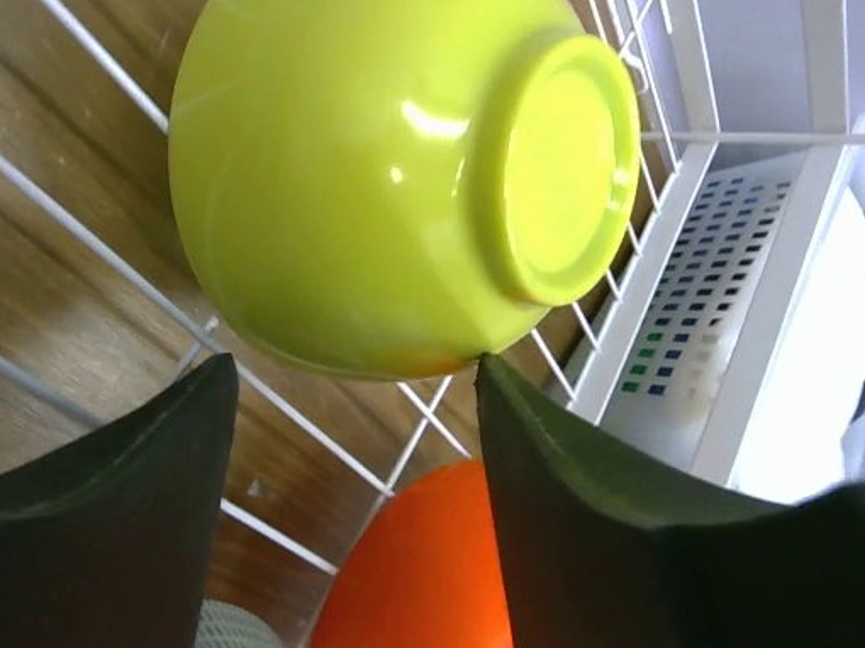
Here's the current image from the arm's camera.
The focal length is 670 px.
**Does reaching the glossy lime-green bowl located at 404,126 mean moving the hand left or right?**
Right.

**How far back from the lens is the orange bowl located at 416,613?**
6.7 inches.

**Before grasping the orange bowl located at 416,613, does the gripper need to go left? Reply YES or NO.**
NO.

